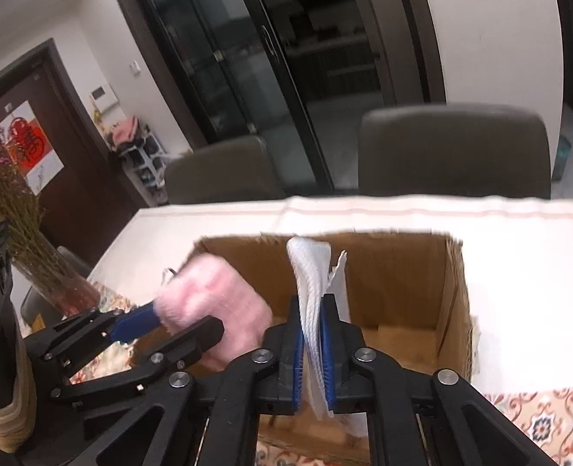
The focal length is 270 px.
Prompt: Where along the depth axis is the white ribbed cloth at [311, 281], counting from the camera (m)?
Response: 0.108 meters

Prompt: Give the 3D distance separating the surface at [313, 149] and the white ribbed cloth at [311, 281]. Use m.
Response: 1.492 meters

Prompt: In this picture, how far from the camera is the surface at [488, 308] (m)?
Response: 0.230 meters

